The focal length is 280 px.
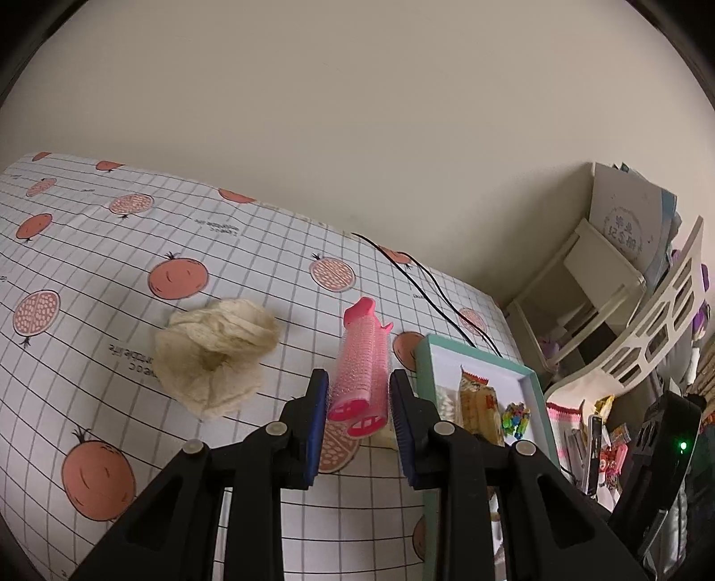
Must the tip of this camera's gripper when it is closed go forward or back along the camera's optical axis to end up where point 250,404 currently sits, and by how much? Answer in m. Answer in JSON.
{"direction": "forward", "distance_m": 0.073}

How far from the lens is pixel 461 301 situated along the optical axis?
1.575ft

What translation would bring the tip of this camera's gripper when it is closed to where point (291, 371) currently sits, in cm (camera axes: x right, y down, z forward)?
(-5.9, 2.4, 11.3)

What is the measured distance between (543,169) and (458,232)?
0.760ft

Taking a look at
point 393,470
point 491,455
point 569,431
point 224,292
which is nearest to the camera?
point 491,455

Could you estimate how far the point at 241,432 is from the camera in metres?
0.18

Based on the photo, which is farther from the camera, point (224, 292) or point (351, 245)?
point (351, 245)

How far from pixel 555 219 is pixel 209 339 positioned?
25.60 inches

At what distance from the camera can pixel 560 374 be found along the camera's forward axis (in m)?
0.51

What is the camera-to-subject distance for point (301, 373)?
0.809ft

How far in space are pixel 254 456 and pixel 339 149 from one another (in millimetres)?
441

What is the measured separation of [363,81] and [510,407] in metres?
0.51

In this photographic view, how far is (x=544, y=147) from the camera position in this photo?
36.1 centimetres

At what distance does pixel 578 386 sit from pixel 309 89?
684 millimetres

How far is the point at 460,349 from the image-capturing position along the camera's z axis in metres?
0.34

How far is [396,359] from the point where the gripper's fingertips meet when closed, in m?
0.19

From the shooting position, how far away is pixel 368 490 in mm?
193

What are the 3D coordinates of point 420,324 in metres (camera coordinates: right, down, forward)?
(0.090, 0.023, 0.378)

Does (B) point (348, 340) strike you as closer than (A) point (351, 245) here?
Yes

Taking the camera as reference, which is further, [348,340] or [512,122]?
[512,122]

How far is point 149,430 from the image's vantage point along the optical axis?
5.75 inches

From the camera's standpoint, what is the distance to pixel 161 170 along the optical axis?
0.37 meters

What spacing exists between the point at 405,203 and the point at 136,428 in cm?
49.2

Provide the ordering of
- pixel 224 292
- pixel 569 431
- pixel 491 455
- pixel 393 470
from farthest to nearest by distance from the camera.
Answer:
pixel 569 431, pixel 224 292, pixel 393 470, pixel 491 455

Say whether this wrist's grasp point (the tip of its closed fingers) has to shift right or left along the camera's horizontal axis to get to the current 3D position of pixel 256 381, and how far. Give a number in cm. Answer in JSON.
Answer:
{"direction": "left", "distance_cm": 7.9}

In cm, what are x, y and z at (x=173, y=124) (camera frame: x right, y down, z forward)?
(-31.9, -32.0, 31.9)

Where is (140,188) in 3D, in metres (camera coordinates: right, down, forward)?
(-0.339, -0.187, 0.301)
